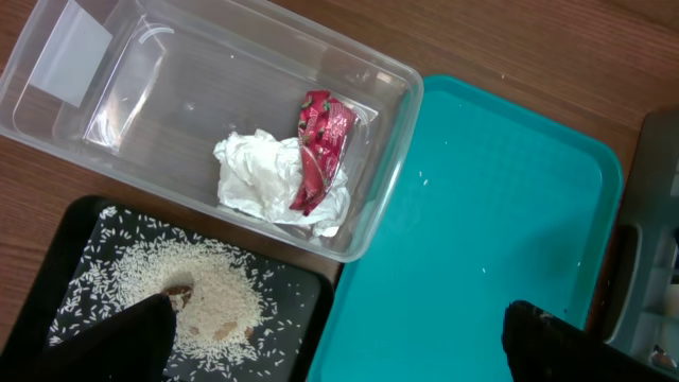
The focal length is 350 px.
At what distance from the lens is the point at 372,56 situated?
1.010 ft

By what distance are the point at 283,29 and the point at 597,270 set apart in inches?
18.09

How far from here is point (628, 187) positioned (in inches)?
17.73

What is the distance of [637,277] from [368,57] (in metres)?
0.404

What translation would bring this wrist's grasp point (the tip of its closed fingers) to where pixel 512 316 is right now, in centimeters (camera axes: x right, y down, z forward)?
(4.7, -0.1, -0.4)

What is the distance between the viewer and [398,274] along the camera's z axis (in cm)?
39.9

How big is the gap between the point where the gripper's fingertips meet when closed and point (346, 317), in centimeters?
31.2

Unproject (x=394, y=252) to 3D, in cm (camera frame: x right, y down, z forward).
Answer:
(6.2, 6.9, 40.0)

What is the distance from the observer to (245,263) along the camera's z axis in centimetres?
37.5

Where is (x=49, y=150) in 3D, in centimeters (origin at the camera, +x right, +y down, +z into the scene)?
(-22.8, -3.3, 26.7)

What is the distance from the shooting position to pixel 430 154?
413 millimetres

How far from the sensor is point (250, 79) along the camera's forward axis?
0.388 metres

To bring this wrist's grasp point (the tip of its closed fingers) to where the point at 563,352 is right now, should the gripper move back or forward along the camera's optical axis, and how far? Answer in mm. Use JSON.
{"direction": "back", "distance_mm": 25}

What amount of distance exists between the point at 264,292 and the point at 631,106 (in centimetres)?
53.7

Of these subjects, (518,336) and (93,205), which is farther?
(93,205)

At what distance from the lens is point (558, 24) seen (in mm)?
455

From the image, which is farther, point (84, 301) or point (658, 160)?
point (658, 160)

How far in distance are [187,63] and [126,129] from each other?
0.097m

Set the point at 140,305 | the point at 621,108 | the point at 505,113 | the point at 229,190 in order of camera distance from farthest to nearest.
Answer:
the point at 621,108, the point at 505,113, the point at 229,190, the point at 140,305

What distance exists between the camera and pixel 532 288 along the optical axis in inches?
16.61

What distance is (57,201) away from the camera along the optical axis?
0.355 metres

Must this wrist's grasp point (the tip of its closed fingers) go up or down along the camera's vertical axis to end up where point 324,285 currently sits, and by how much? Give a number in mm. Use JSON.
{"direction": "down", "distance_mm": 71}

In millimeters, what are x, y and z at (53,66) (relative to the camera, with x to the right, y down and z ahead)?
(-247, -108, 293)

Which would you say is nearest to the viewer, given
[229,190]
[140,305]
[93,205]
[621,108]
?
[140,305]

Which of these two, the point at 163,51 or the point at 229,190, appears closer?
the point at 229,190

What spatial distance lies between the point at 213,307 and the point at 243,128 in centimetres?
19.6

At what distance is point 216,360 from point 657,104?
65.0 cm
